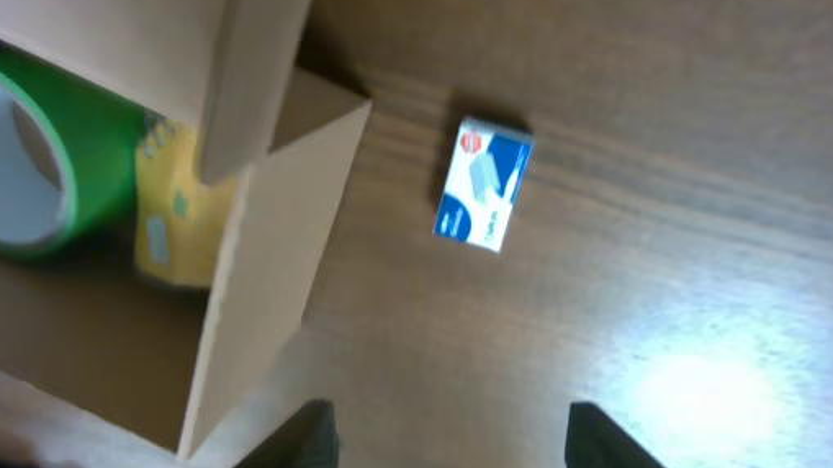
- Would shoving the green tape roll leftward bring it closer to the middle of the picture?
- no
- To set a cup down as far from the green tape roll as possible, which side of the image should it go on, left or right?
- right
